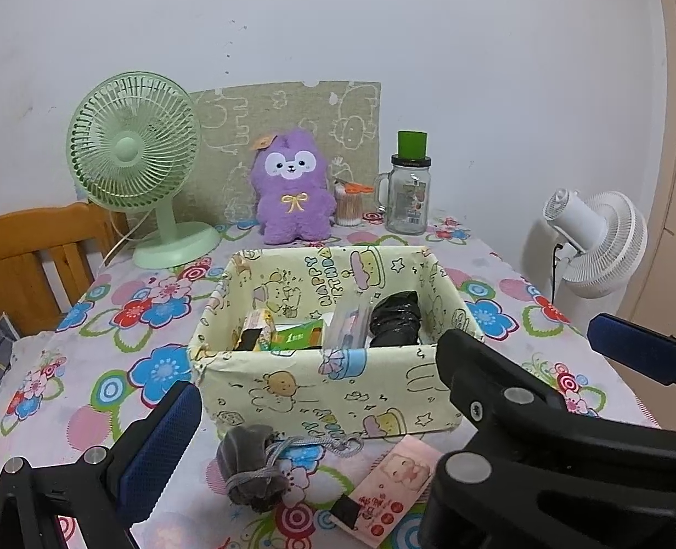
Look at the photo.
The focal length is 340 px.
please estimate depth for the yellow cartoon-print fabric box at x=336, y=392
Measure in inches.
8.3 in
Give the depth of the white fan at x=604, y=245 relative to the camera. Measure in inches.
24.1 in
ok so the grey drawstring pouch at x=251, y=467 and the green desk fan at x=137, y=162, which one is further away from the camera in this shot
The green desk fan
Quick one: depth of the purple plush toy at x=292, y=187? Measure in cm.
56.8 cm
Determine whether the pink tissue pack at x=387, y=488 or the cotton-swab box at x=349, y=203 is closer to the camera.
The pink tissue pack
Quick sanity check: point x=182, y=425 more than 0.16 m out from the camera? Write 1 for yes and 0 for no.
0
